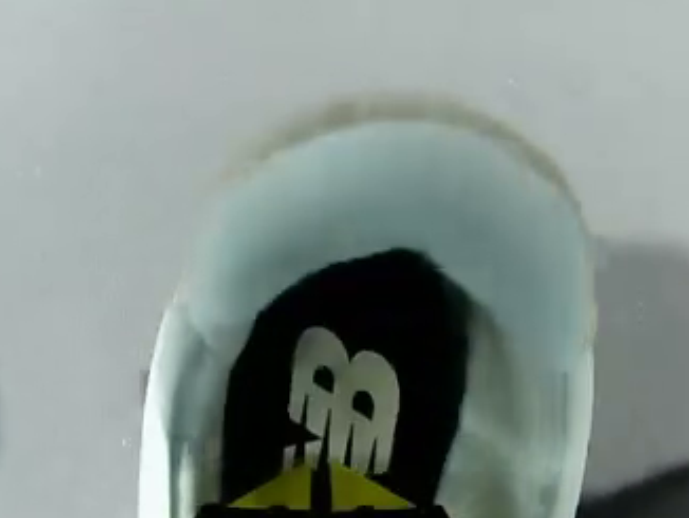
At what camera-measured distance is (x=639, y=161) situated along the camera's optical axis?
0.511 ft

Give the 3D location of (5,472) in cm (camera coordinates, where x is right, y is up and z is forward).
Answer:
(-15.8, -9.4, 14.5)

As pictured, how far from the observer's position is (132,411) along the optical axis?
0.148 m

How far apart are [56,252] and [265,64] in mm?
111

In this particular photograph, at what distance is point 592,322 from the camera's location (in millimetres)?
150

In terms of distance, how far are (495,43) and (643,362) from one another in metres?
0.142

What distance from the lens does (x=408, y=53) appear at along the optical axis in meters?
0.159

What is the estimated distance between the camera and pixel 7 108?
0.522ft

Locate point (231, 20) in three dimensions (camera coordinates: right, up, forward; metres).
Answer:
(-0.045, 0.099, 0.161)

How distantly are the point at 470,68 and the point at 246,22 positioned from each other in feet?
0.296

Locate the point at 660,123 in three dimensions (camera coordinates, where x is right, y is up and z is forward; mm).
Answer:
(140, 64, 157)

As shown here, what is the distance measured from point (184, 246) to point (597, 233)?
0.504 feet

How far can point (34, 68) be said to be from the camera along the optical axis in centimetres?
16.1

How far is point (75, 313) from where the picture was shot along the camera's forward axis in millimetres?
151

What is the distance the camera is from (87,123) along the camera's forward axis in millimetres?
158

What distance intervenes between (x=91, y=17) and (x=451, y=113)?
0.167 meters

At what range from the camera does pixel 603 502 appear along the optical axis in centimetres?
14.4

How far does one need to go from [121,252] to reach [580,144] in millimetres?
181
